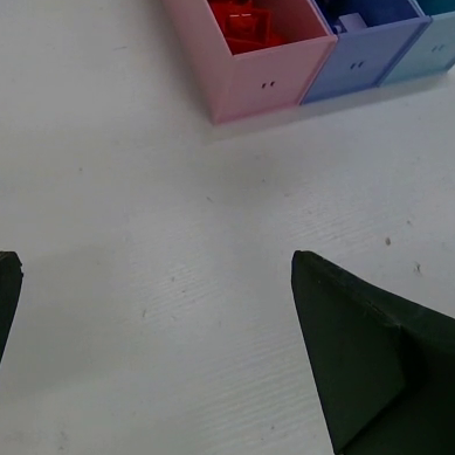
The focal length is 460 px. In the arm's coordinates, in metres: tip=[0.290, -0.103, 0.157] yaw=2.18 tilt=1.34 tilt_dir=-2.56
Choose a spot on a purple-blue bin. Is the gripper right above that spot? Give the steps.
Purple-blue bin: at (366, 53)
Where the gripper would land: (141, 341)
Offset right in the image ≈ 0.157 m
Offset up in the image ≈ 0.193 m
Image right, in the arm's axes = (cos(yaw), sin(yaw)) = (cos(2.18), sin(2.18)) = (-0.572, 0.820)
Image up, in the arm's axes = (-sin(yaw), cos(yaw)) = (-0.820, -0.572)
Move = offset right × image right + offset up × image up = 0.157 × (-0.572, 0.820) + 0.193 × (-0.820, -0.572) = (-0.248, 0.018) m
Goal = tip + move = (0.290, -0.103) + (-0.248, 0.018) = (0.042, -0.085) m
Distance to move = √((-0.248)² + 0.018²) = 0.249 m
Lined up (within 0.02 m)? 0.249 ≥ 0.02, so no
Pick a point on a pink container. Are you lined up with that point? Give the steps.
Pink container: at (246, 84)
Where the gripper would land: (141, 341)
Offset right in the image ≈ 0.067 m
Offset up in the image ≈ 0.164 m
Image right, in the arm's axes = (cos(yaw), sin(yaw)) = (cos(2.18), sin(2.18)) = (-0.572, 0.820)
Image up, in the arm's axes = (-sin(yaw), cos(yaw)) = (-0.820, -0.572)
Move = offset right × image right + offset up × image up = 0.067 × (-0.572, 0.820) + 0.164 × (-0.820, -0.572) = (-0.173, -0.039) m
Goal = tip + move = (0.290, -0.103) + (-0.173, -0.039) = (0.117, -0.142) m
Distance to move = √((-0.173)² + (-0.039)²) = 0.177 m
Lined up (within 0.02 m)? 0.177 ≥ 0.02, so no
